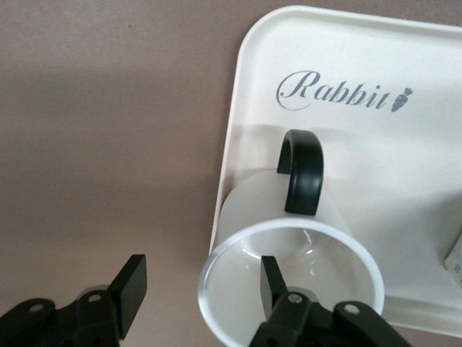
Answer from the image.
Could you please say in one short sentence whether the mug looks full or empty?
The mug looks empty.

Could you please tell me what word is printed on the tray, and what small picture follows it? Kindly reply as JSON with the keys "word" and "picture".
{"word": "Rabbit", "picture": "carrot"}

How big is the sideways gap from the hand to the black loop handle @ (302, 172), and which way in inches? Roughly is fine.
Right: 2 in.

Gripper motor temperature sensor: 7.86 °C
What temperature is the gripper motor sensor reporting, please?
7.86 °C

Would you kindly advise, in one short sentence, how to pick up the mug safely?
Please grip it gently but securely by the handle, and lift it slowly so that it doesn't knock against anything.

